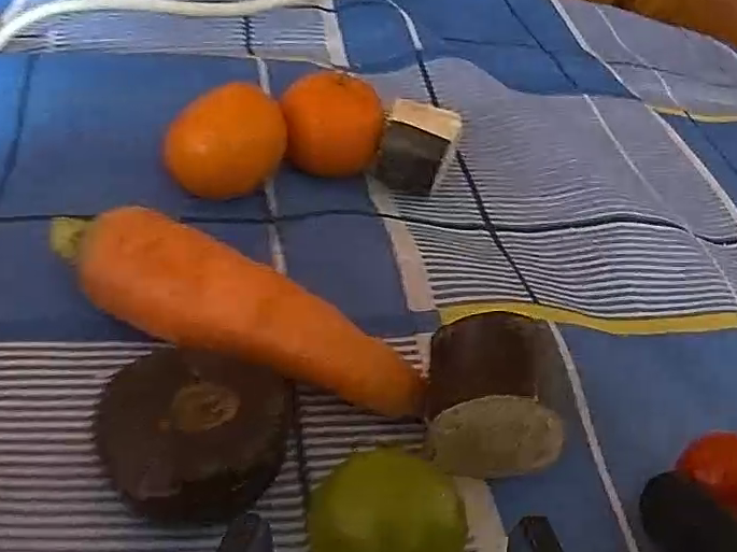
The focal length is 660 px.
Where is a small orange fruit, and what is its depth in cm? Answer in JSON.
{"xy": [228, 139], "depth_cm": 19.2}
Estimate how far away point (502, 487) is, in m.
0.160
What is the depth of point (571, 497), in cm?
16.1
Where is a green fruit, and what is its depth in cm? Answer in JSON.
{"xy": [390, 532], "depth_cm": 11.9}
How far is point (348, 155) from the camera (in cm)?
21.6
